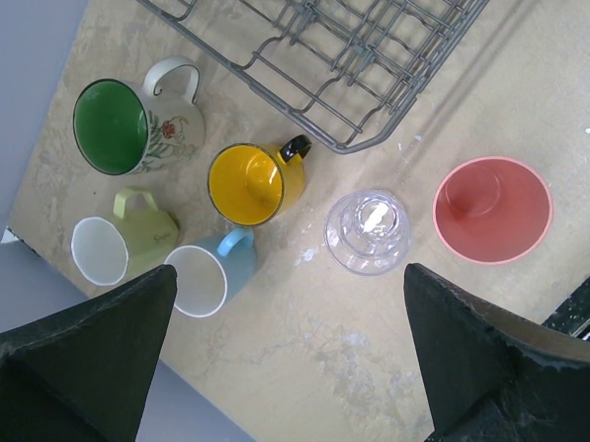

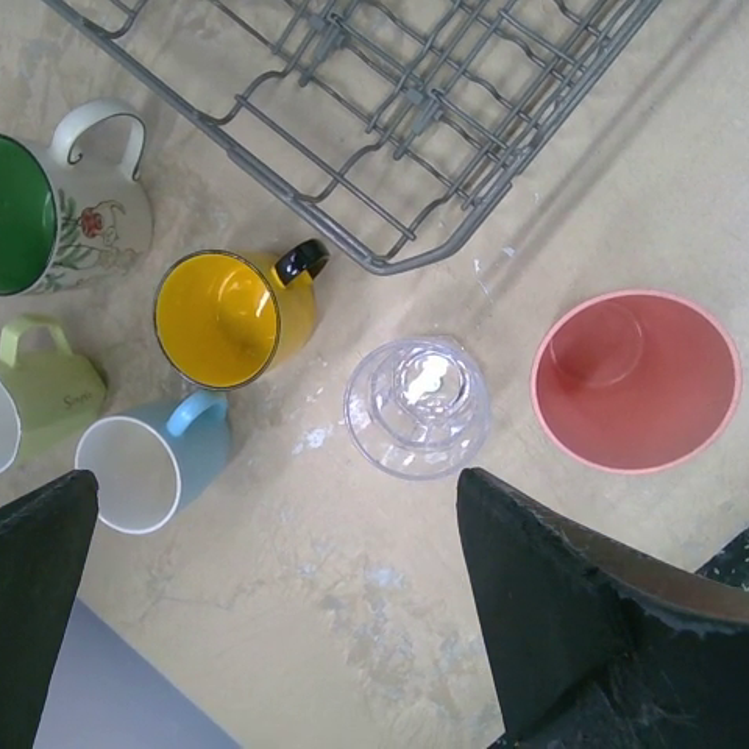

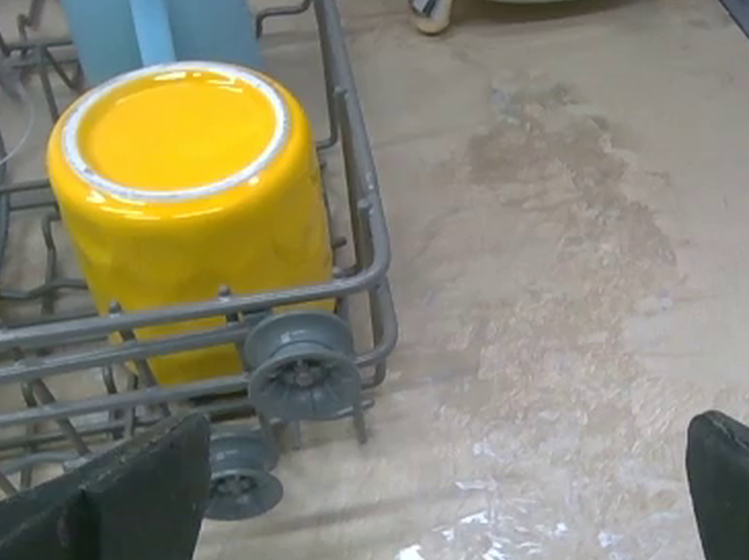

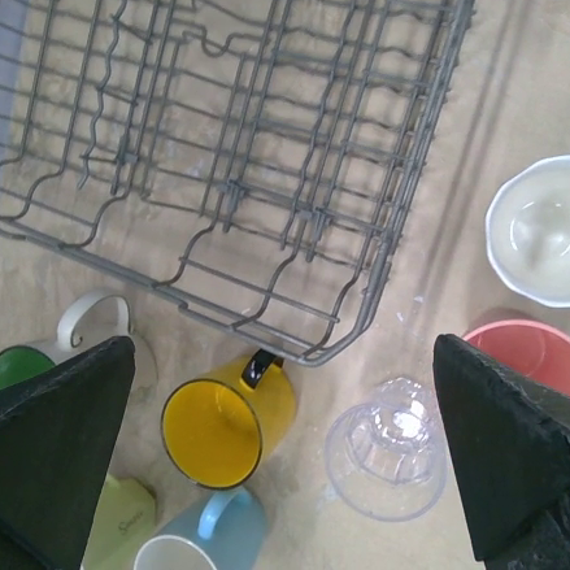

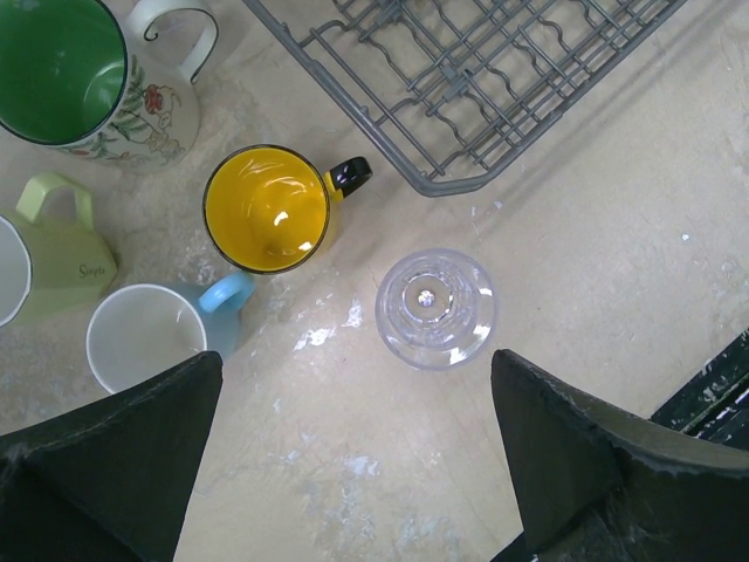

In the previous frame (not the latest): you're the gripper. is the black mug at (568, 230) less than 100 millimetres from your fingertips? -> no
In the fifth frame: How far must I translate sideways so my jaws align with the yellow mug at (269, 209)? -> My estimate is 85 millimetres to the left.
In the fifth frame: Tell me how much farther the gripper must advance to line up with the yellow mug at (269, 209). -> Approx. 231 millimetres.
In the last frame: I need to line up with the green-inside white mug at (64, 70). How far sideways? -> 231 millimetres to the left, more or less.
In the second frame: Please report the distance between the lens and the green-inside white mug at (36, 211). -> The green-inside white mug at (36, 211) sits about 465 millimetres away.
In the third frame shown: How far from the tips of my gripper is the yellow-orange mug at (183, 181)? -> Looks like 134 millimetres.
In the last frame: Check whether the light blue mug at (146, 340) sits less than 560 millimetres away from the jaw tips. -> yes
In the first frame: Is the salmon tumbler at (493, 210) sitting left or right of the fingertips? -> Right, as far as I can tell.
